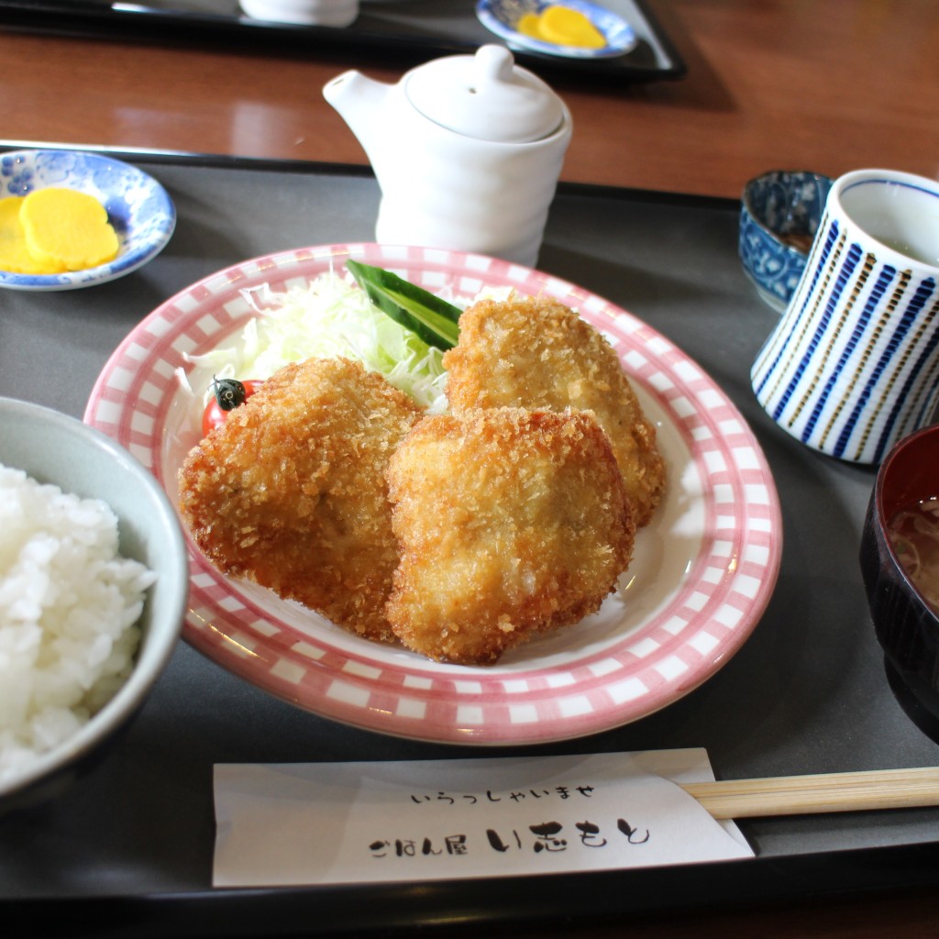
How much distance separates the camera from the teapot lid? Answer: Around 18.9 inches.
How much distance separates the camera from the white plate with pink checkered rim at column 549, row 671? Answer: Around 14.7 inches.
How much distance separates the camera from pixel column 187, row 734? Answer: Around 14.4 inches.
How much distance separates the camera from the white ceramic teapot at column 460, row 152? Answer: Around 18.9 inches.
